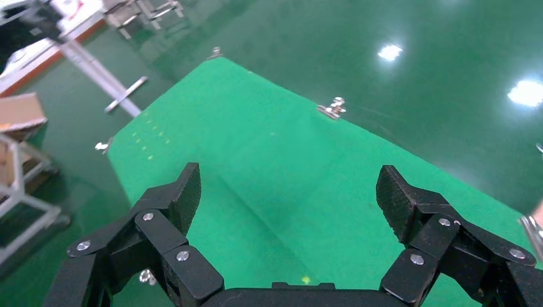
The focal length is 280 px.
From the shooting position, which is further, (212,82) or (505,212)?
(212,82)

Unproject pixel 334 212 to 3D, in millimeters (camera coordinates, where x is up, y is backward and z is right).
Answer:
(-125, -621, 136)

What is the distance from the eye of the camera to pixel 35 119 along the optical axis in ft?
11.445

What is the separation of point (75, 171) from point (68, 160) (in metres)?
0.287

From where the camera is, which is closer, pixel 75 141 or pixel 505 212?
pixel 505 212

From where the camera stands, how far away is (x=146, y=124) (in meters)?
1.145

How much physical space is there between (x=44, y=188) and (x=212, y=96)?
2.548m

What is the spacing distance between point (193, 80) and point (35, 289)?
1.966 meters

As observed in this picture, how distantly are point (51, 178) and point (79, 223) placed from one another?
2.924ft

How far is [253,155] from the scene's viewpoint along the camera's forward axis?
2.669 ft

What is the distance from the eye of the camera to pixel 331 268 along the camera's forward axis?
0.562 m

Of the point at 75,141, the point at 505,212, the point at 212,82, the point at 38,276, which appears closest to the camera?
the point at 505,212

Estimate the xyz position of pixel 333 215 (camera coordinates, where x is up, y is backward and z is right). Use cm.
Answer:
(-13.1, -61.9, 13.4)

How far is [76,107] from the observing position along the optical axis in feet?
10.925

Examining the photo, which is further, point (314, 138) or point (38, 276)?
point (38, 276)

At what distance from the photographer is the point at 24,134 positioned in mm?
3336

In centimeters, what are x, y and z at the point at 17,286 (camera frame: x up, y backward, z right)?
(-94.8, -202.8, -186.9)

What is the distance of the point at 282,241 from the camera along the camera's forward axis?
64.0 centimetres

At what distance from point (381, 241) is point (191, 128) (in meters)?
0.736

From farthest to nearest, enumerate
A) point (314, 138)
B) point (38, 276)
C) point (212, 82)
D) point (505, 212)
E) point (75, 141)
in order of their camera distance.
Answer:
point (75, 141) → point (38, 276) → point (212, 82) → point (314, 138) → point (505, 212)

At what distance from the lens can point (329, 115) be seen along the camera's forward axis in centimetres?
77.6

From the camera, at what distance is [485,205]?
50.7 cm

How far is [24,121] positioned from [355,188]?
14.065 ft
